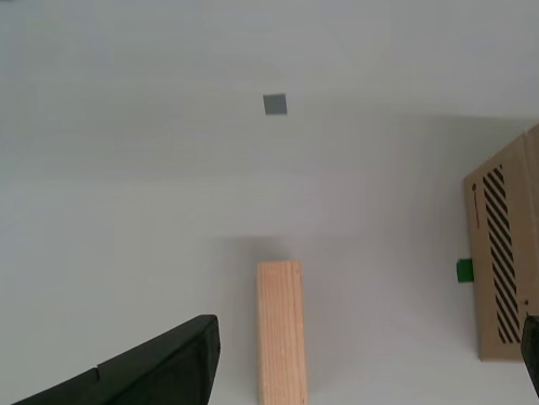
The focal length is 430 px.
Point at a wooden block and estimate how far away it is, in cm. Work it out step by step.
Position in the image: (279, 278)
Edges: (258, 340), (303, 339)
Span in pixels = √((303 − 258)² + (340 − 339)²) = 45 px
Actual span ≈ 3.5 cm
Depth = focal length × actual span ÷ span in pixels = 430 × 3.5 ÷ 45 = 33.4 cm
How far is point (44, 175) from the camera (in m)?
0.39
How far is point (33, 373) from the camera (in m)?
0.36
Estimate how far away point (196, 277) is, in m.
0.40
